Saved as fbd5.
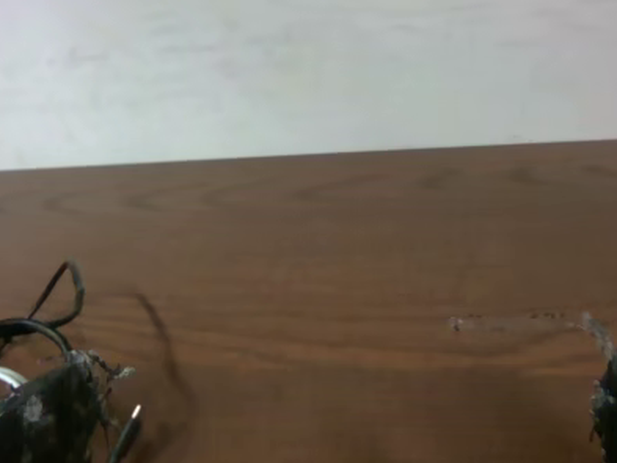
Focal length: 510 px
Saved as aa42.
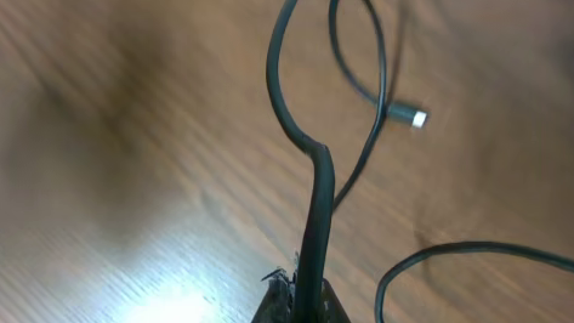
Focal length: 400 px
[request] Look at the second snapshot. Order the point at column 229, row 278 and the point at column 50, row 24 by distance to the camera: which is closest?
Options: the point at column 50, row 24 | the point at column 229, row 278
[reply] the point at column 229, row 278
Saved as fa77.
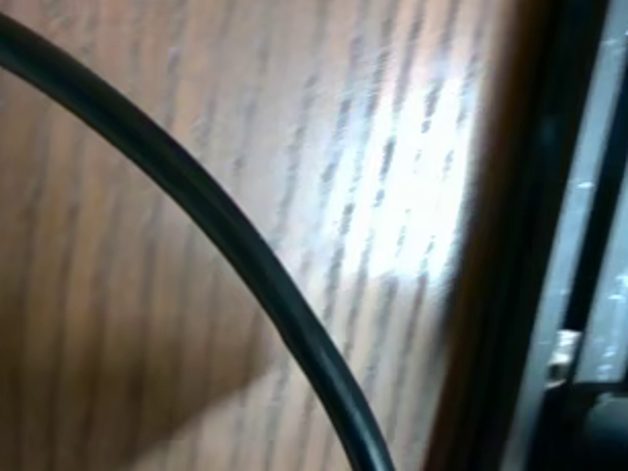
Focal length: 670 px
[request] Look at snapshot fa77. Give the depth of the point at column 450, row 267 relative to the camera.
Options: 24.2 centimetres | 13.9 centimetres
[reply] 13.9 centimetres
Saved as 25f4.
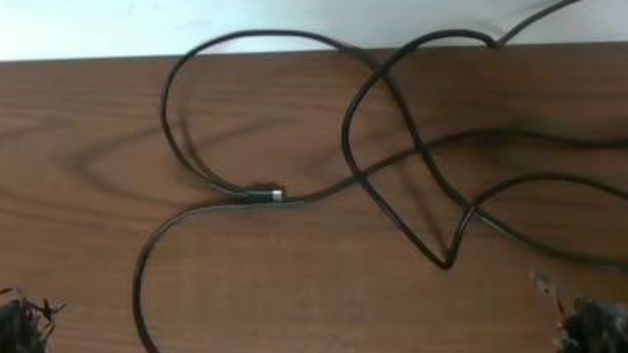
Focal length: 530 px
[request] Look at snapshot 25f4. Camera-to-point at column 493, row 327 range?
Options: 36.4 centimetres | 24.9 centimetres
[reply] 36.4 centimetres
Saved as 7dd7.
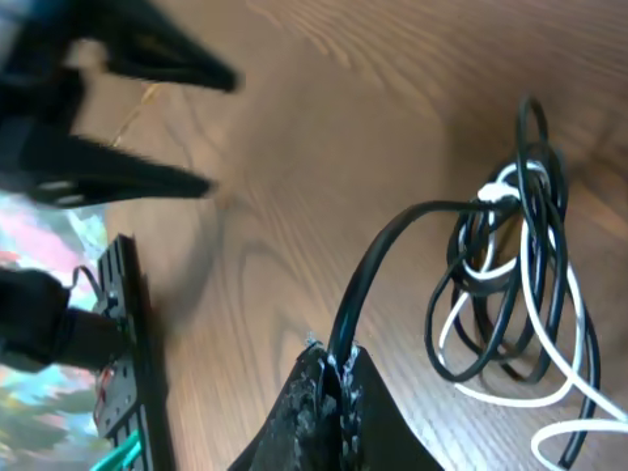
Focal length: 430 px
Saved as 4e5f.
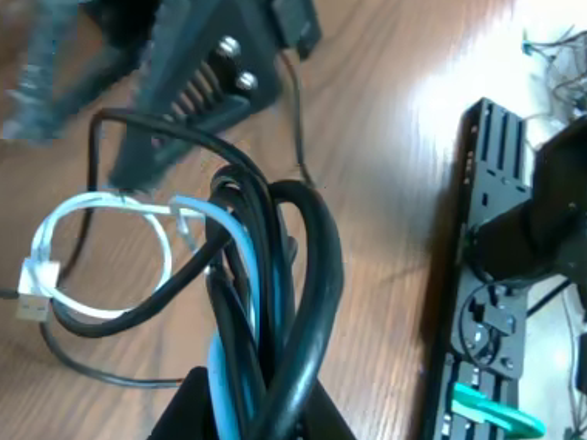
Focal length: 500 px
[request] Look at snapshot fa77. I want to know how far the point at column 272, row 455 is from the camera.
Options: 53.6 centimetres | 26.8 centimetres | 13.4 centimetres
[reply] 13.4 centimetres
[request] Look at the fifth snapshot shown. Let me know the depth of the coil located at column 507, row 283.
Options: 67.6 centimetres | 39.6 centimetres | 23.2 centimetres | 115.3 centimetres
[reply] 23.2 centimetres
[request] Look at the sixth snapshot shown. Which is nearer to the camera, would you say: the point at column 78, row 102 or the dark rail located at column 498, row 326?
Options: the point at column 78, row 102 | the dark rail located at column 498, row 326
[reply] the point at column 78, row 102
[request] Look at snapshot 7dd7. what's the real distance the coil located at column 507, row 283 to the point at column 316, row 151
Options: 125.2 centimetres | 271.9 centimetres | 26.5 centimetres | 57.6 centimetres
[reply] 26.5 centimetres
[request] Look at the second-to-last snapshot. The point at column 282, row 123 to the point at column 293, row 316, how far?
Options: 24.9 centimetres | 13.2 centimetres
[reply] 24.9 centimetres
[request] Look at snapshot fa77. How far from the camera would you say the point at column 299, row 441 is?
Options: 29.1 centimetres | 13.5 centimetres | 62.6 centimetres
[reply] 13.5 centimetres
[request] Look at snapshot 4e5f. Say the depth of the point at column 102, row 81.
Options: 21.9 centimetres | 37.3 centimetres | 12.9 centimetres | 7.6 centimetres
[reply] 21.9 centimetres
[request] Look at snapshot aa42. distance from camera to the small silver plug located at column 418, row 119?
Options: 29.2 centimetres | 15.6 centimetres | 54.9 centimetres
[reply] 29.2 centimetres
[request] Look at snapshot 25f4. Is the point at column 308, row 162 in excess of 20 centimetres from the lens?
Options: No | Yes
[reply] Yes
